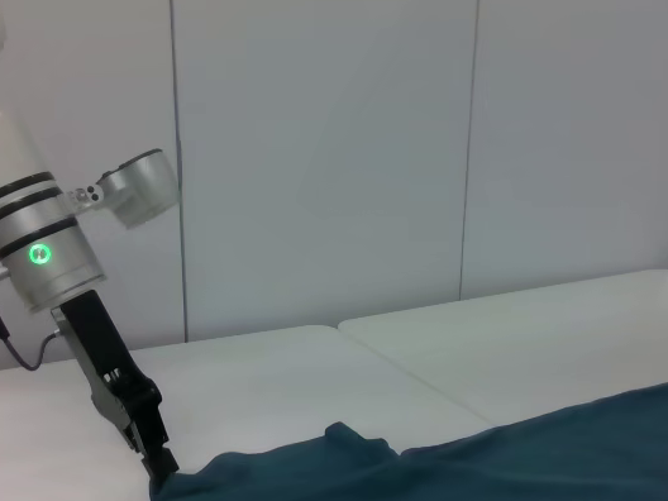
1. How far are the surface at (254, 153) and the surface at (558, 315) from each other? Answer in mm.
439 mm
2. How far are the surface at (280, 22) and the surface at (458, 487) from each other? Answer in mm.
532 mm
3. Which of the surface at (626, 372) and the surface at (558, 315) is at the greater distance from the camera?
the surface at (558, 315)
